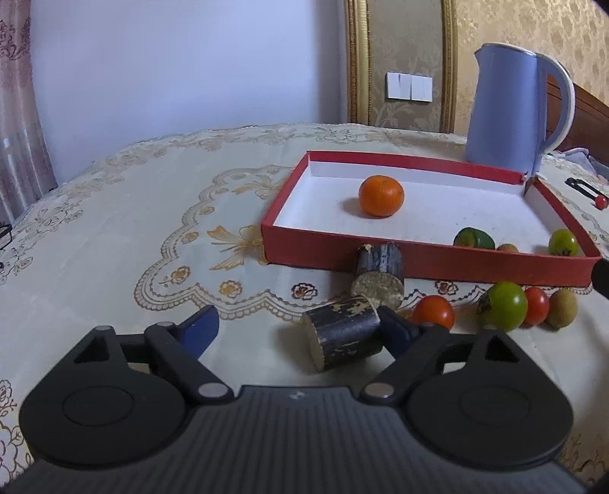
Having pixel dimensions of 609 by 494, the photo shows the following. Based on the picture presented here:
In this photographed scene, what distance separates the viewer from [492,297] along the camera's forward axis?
0.14 m

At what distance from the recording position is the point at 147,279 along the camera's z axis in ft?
0.68

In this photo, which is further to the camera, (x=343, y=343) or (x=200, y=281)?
(x=200, y=281)

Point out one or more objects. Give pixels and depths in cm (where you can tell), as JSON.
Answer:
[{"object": "green tomato", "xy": [563, 243]}, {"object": "red tray", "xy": [430, 262], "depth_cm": 18.2}, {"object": "cut green fruit", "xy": [474, 239], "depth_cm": 18.8}, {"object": "embroidered tablecloth", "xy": [133, 228], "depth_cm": 27.8}, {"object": "blue kettle", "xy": [514, 114], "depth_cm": 31.7}, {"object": "yellow-brown fruit", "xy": [562, 308]}]

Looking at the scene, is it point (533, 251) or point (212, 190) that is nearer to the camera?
point (533, 251)

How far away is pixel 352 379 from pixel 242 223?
0.18m

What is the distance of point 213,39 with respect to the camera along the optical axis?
2.401 feet

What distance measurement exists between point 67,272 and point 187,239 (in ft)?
0.45

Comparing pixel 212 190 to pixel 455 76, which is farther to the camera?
pixel 455 76

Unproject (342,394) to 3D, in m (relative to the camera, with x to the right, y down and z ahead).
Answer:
(0.011, 0.037, 0.061)

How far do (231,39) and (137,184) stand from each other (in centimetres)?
66.9

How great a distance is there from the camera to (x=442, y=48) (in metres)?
0.71

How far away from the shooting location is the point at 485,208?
0.28m

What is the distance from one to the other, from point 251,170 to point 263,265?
0.724ft

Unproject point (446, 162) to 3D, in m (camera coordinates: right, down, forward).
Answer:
(0.189, -0.099, 0.315)

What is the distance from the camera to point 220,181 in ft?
1.21

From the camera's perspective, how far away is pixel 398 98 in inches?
32.10

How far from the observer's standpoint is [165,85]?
0.79m
